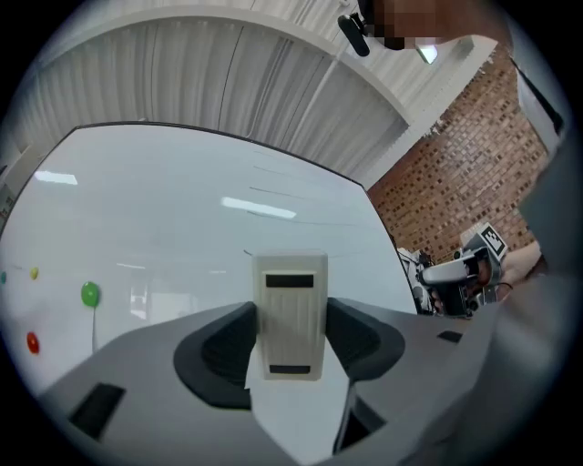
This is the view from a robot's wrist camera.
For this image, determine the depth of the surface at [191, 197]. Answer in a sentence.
The camera sees the surface at [191, 197] at a depth of 8.9 inches.
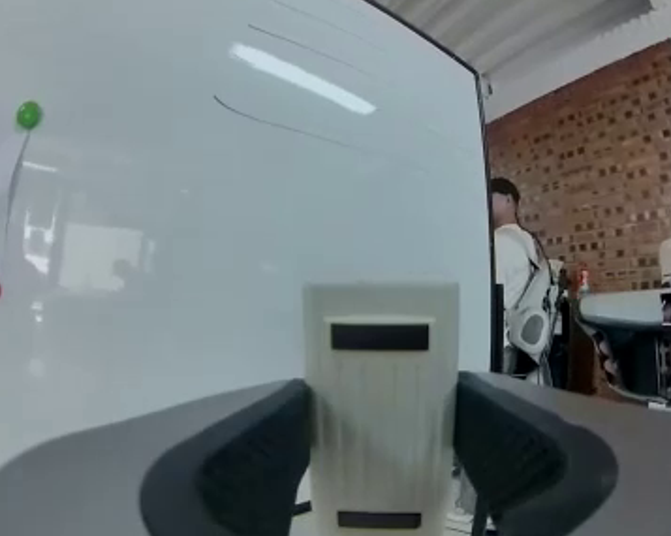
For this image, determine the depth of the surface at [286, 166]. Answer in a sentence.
The camera sees the surface at [286, 166] at a depth of 15.6 inches.
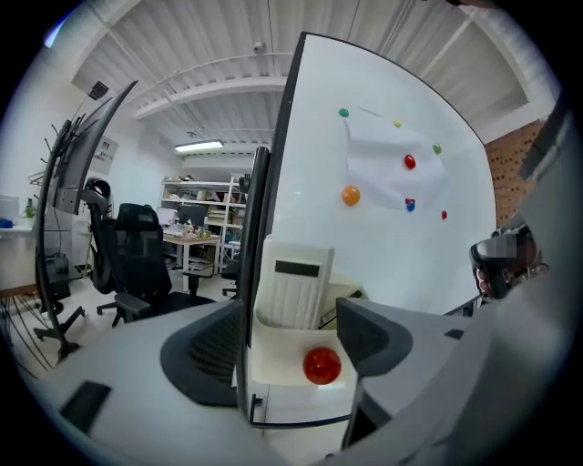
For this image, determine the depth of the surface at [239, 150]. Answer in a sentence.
The camera sees the surface at [239, 150] at a depth of 116.0 inches.
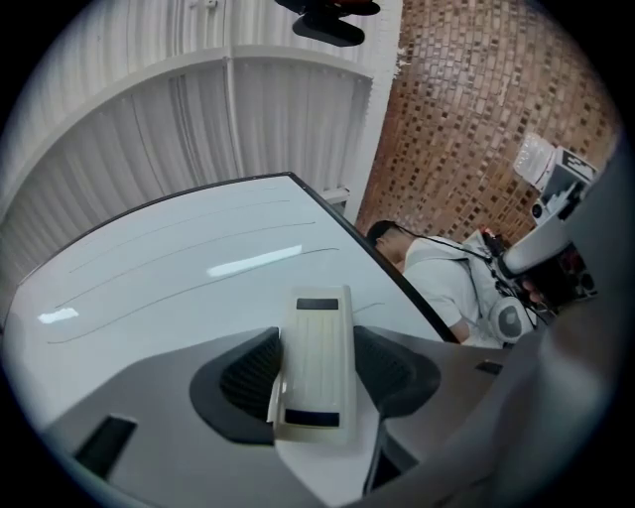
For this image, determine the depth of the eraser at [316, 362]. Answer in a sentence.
The camera sees the eraser at [316, 362] at a depth of 3.3 inches.
